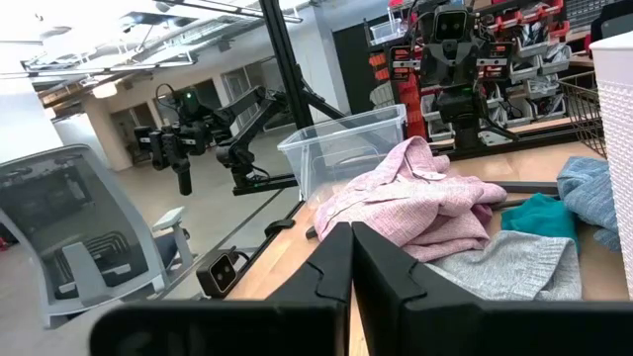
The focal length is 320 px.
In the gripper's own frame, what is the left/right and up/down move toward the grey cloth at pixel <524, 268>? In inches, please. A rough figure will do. 8 right / 5 down
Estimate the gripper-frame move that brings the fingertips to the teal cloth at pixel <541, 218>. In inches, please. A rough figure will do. 10 right / 5 down / 10 forward
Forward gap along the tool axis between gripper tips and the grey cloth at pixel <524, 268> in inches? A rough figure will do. 7
